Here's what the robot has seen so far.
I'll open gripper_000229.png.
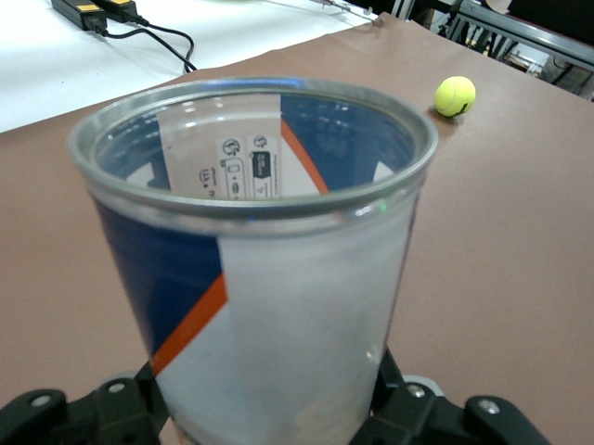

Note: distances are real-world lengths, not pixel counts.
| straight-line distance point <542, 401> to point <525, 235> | 9 inches |
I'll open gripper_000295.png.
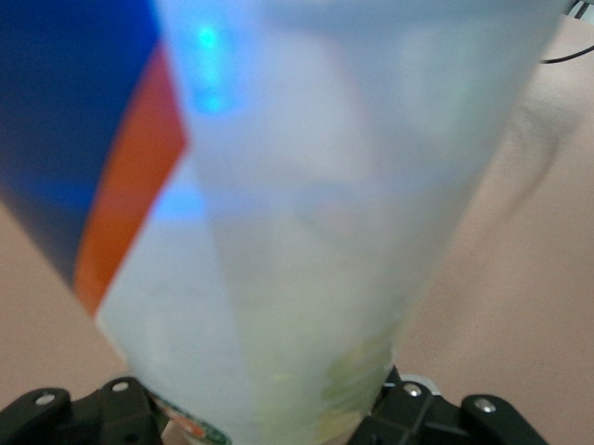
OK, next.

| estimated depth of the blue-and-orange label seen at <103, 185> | 3 inches |
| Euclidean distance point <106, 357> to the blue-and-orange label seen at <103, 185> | 6 inches |
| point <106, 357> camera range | 8 inches |
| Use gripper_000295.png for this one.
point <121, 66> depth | 3 inches |
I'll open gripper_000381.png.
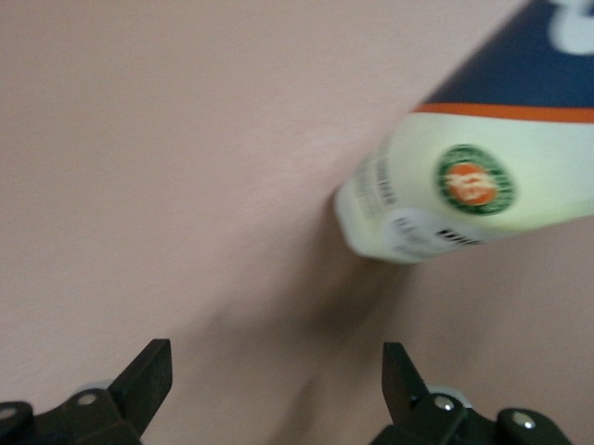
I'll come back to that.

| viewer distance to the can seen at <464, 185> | 5 inches |
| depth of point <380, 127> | 10 inches |
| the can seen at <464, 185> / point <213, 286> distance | 6 inches |
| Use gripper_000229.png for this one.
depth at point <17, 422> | 4 inches |
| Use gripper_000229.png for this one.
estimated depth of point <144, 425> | 4 inches |
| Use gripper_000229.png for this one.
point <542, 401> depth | 12 inches |
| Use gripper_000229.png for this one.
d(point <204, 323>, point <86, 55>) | 25 inches |
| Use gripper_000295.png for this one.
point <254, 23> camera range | 3 inches |
